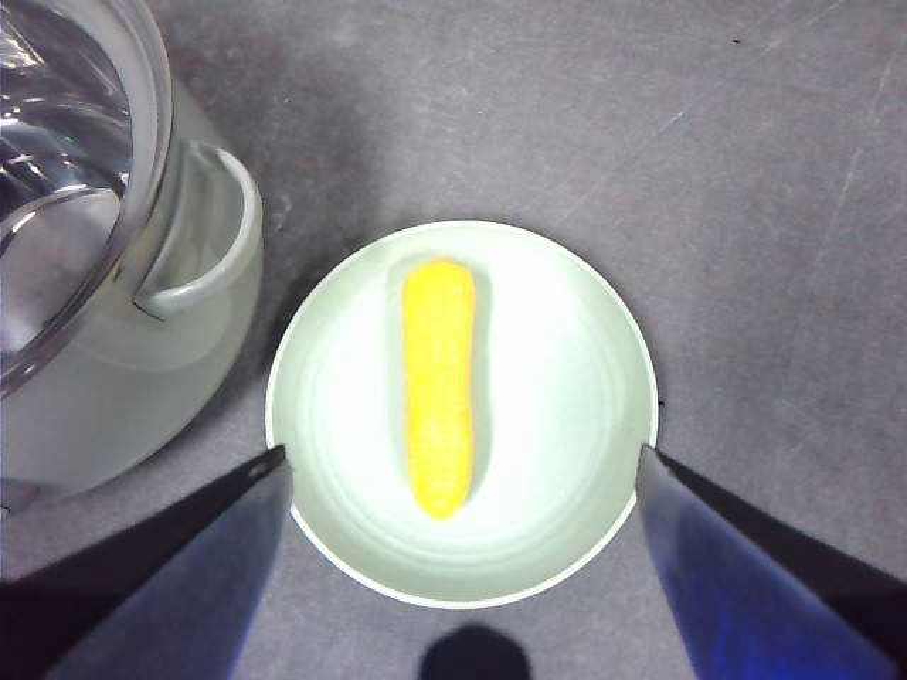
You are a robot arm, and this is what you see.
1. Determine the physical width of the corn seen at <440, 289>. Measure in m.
0.031 meters.
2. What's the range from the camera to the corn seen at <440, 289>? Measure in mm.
330 millimeters.
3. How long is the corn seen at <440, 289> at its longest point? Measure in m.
0.132 meters.
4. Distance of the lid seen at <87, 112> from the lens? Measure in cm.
34.6 centimeters.
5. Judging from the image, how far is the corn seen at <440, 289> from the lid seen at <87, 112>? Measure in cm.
21.5 centimeters.
